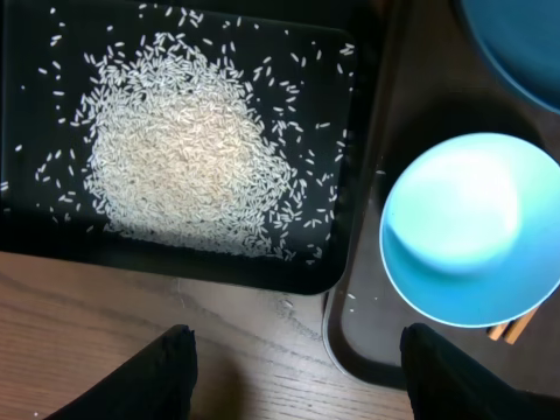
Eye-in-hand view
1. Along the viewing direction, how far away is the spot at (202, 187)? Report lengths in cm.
27.5 centimeters
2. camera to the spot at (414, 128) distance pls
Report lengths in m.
0.261 meters
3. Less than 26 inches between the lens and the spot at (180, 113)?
Yes
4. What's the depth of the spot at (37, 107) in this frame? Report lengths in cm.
27.8 centimeters
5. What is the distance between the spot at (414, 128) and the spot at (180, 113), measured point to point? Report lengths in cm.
16.4 centimeters
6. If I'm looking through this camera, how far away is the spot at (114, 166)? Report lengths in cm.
27.9 centimeters
